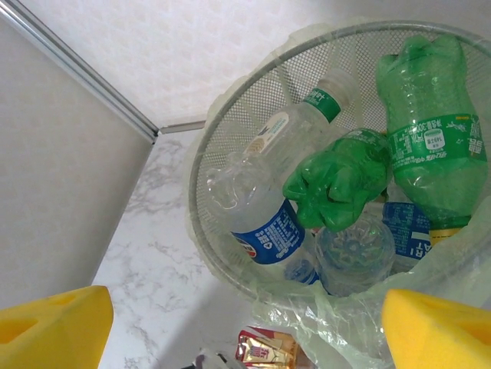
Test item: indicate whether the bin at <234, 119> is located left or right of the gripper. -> left
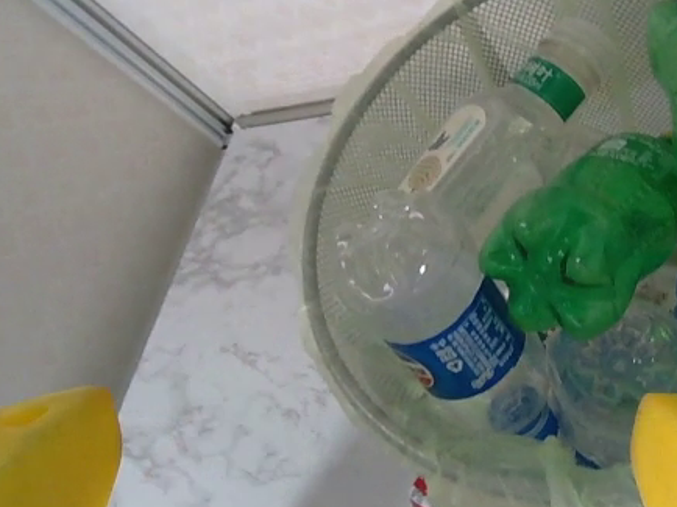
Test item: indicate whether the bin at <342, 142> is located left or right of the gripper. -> left
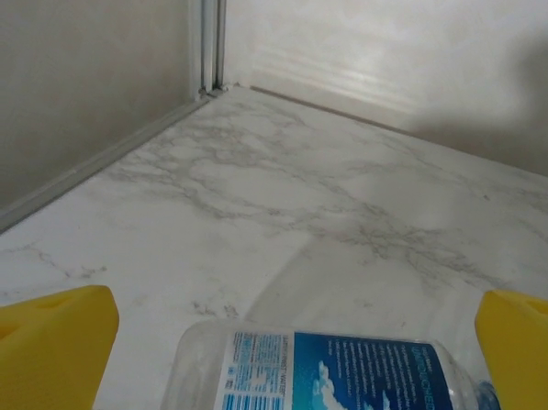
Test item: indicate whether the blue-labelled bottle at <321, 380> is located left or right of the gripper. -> right
